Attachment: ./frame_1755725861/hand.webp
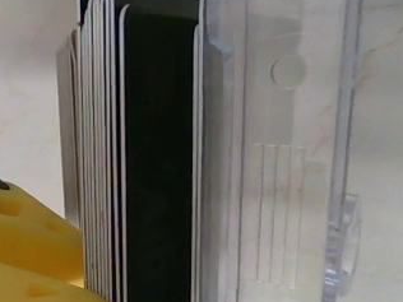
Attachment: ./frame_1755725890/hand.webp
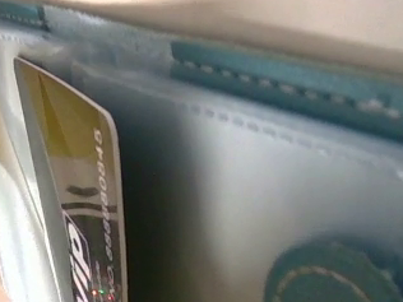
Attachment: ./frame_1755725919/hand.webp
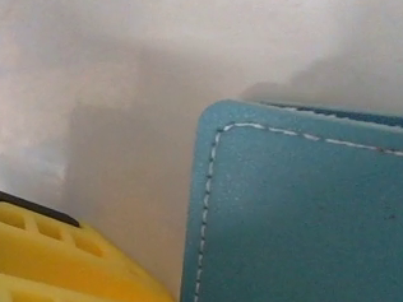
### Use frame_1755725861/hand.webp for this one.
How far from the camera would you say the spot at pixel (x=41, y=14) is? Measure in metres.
0.213

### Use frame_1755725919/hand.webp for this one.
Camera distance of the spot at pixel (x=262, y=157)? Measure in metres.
0.095

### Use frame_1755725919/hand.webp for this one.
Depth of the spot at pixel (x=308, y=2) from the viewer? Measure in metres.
0.107

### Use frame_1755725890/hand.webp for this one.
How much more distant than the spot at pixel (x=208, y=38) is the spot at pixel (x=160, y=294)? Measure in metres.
0.026

